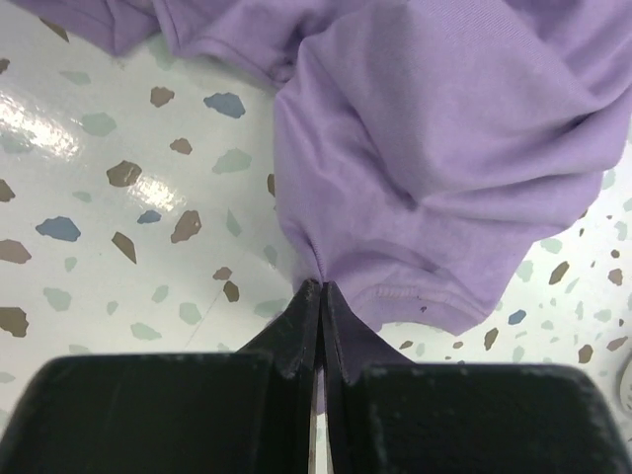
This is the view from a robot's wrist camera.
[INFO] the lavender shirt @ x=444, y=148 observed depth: 157 mm
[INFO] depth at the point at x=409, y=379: 32 mm
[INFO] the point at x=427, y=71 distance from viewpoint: 142 mm
